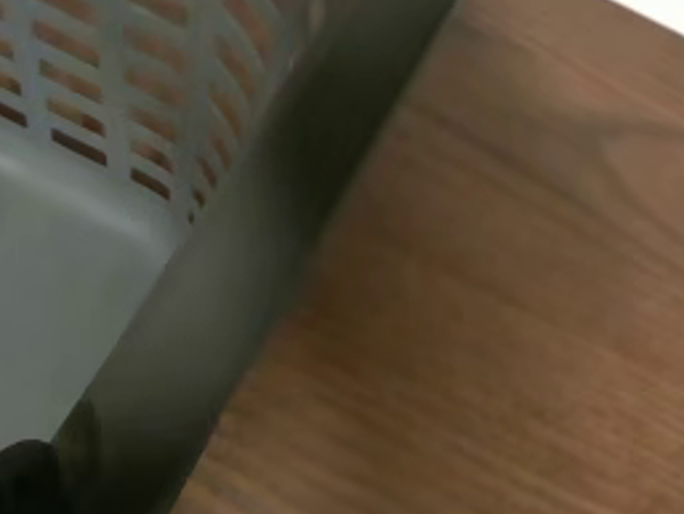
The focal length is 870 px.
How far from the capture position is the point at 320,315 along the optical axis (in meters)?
0.41

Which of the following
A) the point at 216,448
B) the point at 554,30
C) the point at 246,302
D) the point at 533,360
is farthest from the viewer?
the point at 554,30

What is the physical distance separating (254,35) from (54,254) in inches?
7.76

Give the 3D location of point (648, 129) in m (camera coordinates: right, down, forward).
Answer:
(0.175, -0.073, 0.473)

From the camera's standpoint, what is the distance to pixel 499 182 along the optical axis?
0.45 metres

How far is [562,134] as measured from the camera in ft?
1.52

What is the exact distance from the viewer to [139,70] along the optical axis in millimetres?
294

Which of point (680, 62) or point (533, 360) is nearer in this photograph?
point (533, 360)

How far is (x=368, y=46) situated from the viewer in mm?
140

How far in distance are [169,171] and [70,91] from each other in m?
0.05

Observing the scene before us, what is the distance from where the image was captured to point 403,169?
445mm

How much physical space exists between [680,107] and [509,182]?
0.402ft

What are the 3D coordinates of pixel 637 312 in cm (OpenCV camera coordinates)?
(15.3, 2.9, 43.4)

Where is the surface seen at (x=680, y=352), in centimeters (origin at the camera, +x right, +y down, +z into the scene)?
(17.3, 5.0, 42.9)

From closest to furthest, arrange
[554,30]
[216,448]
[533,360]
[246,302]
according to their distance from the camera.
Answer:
1. [246,302]
2. [216,448]
3. [533,360]
4. [554,30]

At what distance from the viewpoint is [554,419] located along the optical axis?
410mm

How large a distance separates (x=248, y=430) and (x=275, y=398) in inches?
0.69

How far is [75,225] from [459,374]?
18.6 cm

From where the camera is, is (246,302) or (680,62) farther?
(680,62)

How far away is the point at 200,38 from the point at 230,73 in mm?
13

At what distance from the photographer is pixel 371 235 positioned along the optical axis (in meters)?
0.43

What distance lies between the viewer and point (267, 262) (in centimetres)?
12.6
